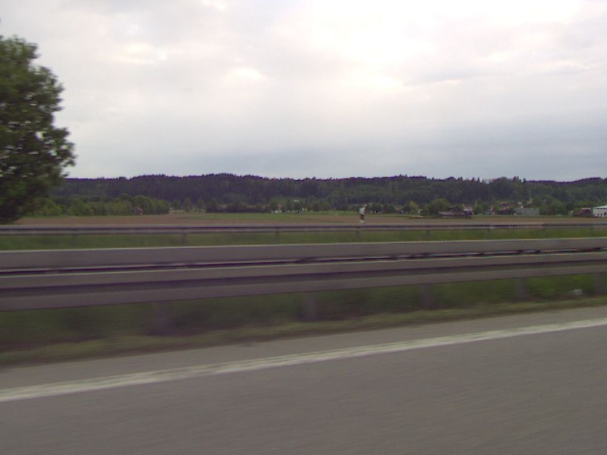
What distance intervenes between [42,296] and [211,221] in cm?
1885

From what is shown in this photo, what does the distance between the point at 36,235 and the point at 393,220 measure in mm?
15019

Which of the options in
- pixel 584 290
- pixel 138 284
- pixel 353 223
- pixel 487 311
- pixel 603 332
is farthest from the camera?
pixel 353 223

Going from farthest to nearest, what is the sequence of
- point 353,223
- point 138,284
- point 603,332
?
1. point 353,223
2. point 603,332
3. point 138,284

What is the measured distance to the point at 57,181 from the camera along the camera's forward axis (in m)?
26.6

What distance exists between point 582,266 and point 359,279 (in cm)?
455

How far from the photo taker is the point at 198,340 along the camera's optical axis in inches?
278

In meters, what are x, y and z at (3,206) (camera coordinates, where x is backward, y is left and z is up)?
(-26.10, 11.49, 0.76)

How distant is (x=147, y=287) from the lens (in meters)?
7.13

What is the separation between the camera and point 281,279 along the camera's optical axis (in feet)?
26.6

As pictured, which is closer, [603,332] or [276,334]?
[276,334]

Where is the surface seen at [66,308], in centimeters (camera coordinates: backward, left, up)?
(-752, 257, -85)

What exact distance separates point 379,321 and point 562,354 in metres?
2.03

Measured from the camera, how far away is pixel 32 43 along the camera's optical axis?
26.2 meters

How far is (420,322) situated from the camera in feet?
28.6

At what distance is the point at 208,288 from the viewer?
7528 mm

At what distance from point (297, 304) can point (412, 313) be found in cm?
141

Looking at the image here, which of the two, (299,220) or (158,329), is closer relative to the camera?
(158,329)

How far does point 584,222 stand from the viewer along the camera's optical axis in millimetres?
38708

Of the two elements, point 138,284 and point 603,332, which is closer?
point 138,284

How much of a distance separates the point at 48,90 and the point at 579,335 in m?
22.5

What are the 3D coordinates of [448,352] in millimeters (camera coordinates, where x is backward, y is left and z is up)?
(-7113, -1372, -1153)

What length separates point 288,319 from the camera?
8.35 meters
